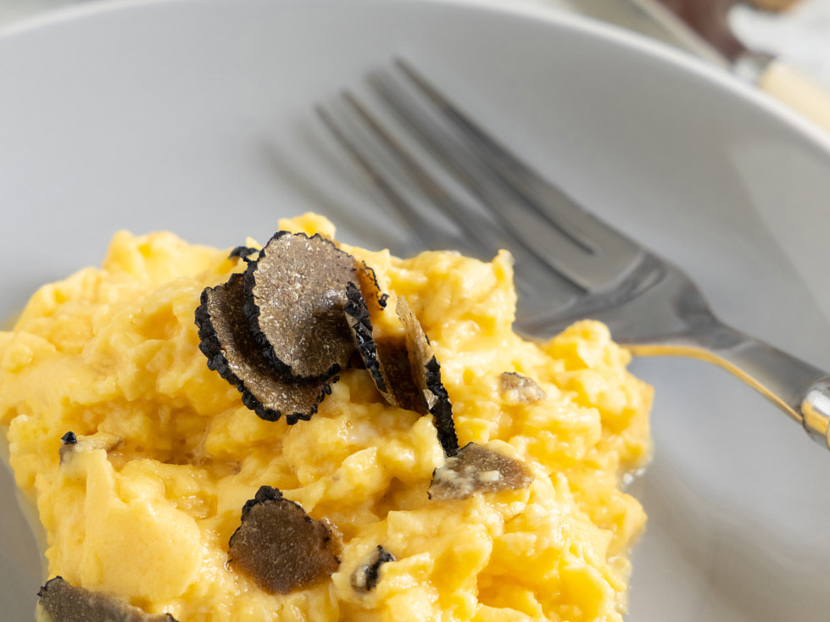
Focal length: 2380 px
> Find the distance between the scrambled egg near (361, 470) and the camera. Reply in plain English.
Estimated at 30.2 cm.
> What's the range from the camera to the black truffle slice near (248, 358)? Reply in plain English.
Approximately 30.3 cm.
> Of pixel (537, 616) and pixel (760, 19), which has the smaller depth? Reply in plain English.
Pixel (537, 616) is closer to the camera.
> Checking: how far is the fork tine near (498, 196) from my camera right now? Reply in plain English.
Approximately 37.0 cm.
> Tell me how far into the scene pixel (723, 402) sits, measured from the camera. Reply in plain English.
It's 33.8 cm away.
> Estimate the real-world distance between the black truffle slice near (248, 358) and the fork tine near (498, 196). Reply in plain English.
approx 7.8 cm
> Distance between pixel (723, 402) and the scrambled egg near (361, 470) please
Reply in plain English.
It comes to 6.2 cm.
